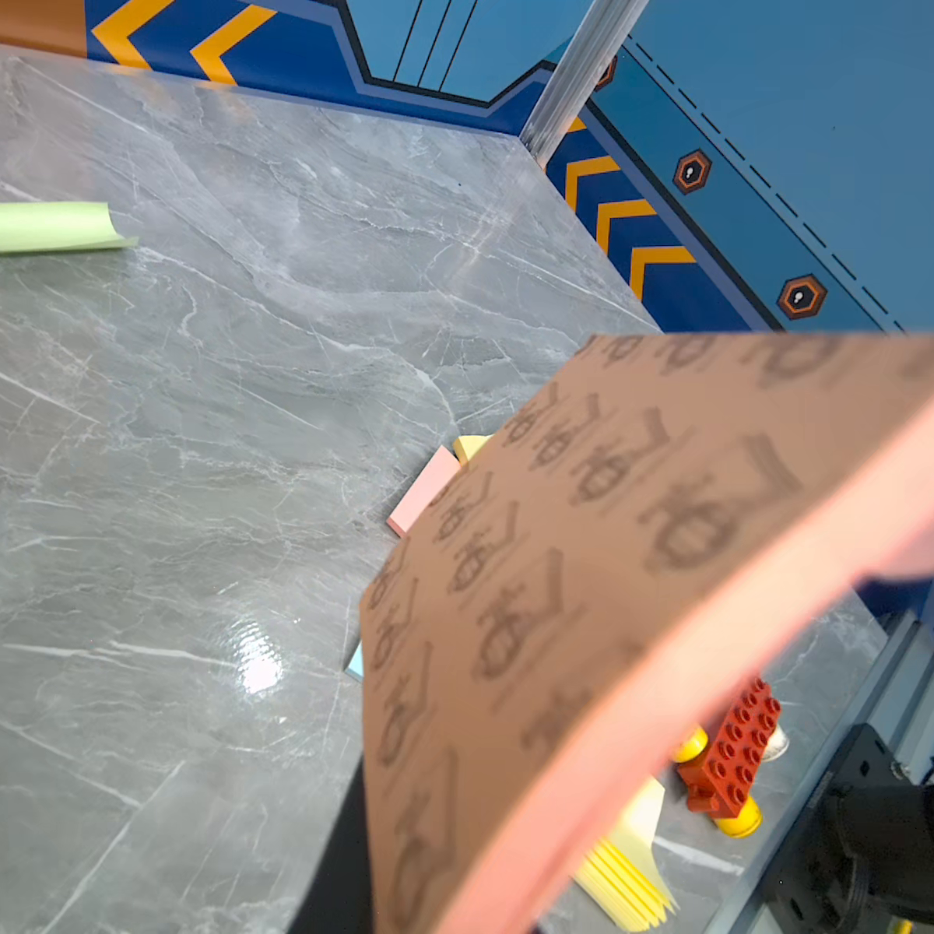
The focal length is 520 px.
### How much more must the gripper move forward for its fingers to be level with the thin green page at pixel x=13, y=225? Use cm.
28.2 cm

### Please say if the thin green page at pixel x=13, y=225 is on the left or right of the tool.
Left

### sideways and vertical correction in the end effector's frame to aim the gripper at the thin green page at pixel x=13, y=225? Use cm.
Left by 24.4 cm, up by 6.3 cm

